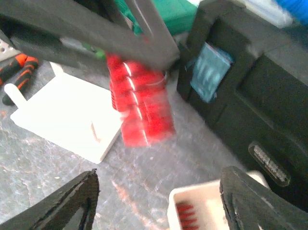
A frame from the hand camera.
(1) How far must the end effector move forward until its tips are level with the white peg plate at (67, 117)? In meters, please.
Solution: 0.190 metres
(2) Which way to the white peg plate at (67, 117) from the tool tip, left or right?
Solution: Left
